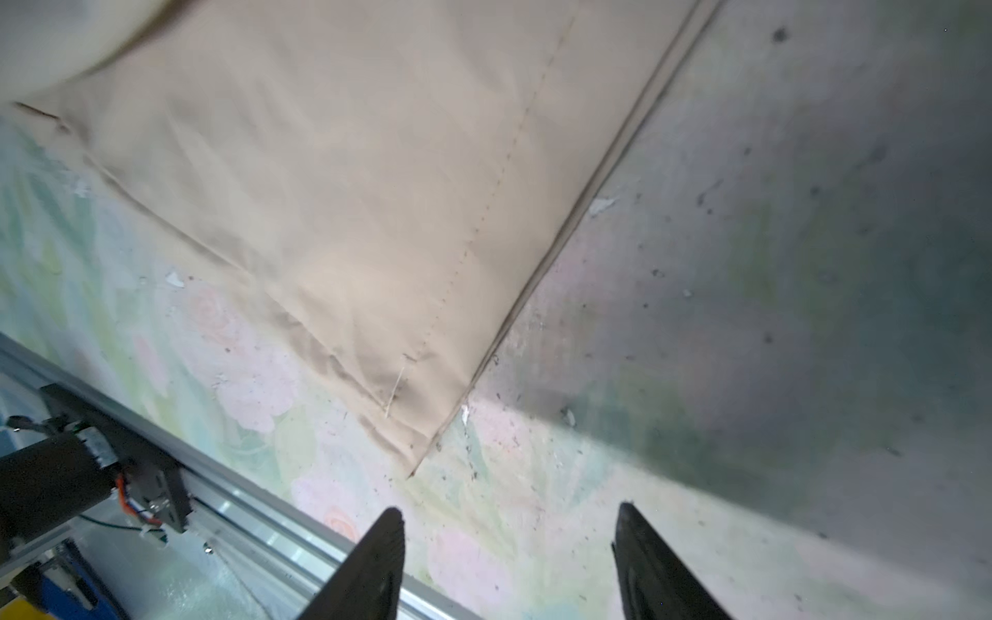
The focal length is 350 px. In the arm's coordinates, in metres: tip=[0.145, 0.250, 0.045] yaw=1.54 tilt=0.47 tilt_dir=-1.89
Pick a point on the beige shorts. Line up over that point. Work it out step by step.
Beige shorts: at (376, 187)
Going straight down, the gripper lands at: (540, 446)
Gap right in the picture ≈ -0.056 m
Gap up in the picture ≈ 0.079 m
Picture right, in the arm's axes = (cos(yaw), sin(yaw)) = (cos(1.54), sin(1.54)) = (0.031, 1.000)
Picture up, in the arm's axes = (-sin(yaw), cos(yaw)) = (-1.000, 0.031)
Move = gap right × picture right + gap up × picture up = -0.056 × (0.031, 1.000) + 0.079 × (-1.000, 0.031) = (-0.081, -0.054) m
Goal = tip + move = (0.145, 0.250) + (-0.081, -0.054) = (0.064, 0.196) m
Length of the move = √((-0.081)² + (-0.054)²) = 0.097 m
Lined up before moving (within 0.02 m)? 0.097 ≥ 0.02, so no
